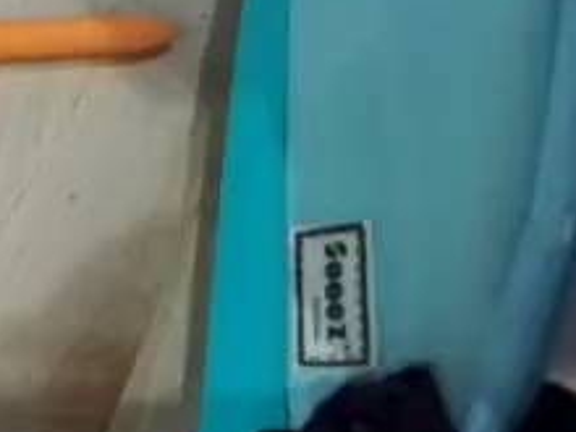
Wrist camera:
Out of pixel column 53, row 315 and pixel column 433, row 181, closest to the camera is pixel column 433, row 181.
The camera is separated from pixel column 404, row 273 by 0.189 m.
Measured from the camera, pixel column 77, row 310 is 0.244 m away.
The distance of pixel column 255, row 171 from pixel column 433, row 181 is about 0.056 m.
The camera is separated from pixel column 255, row 171 by 0.232 m.
As the crow flies, pixel column 129, row 328 to pixel column 77, row 310 is 0.014 m.
The camera's distance to pixel column 129, row 328 comes out to 0.247 m.
The actual distance between pixel column 11, row 289 and pixel column 53, row 315 is close to 0.013 m.
